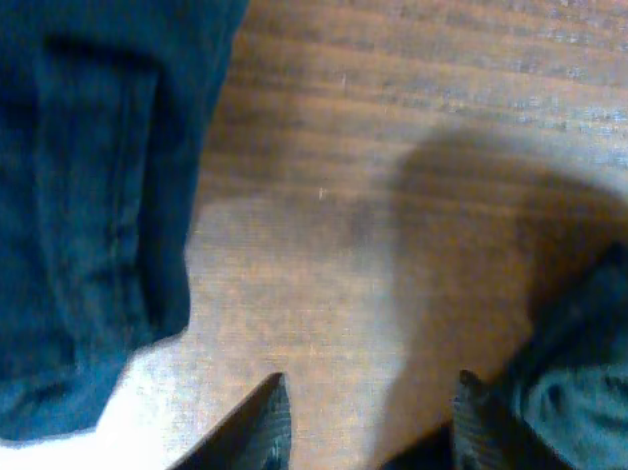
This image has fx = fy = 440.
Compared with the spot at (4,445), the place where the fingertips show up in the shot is higher.
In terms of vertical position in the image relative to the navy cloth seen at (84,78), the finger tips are further down.
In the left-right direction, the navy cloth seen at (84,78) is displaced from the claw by 3 cm left.
